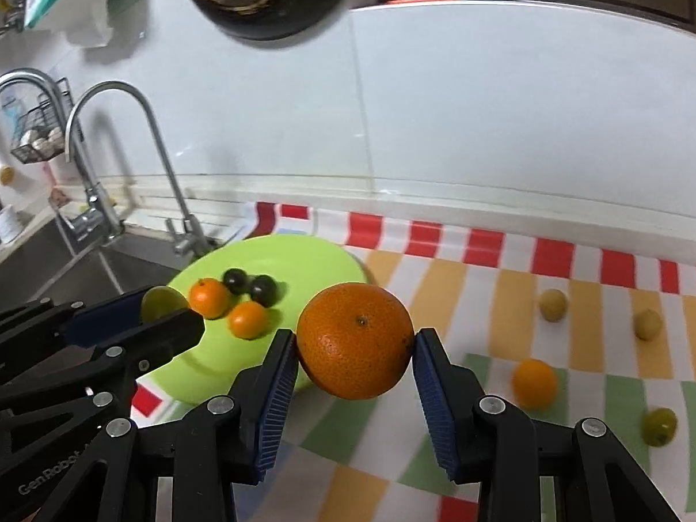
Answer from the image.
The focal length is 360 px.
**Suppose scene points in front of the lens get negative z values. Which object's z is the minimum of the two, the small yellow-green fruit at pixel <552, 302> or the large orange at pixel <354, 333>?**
the small yellow-green fruit

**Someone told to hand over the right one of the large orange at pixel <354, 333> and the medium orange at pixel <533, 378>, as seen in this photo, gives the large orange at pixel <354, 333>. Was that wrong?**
yes

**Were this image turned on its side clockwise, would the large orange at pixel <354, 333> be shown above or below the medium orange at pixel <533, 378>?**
above

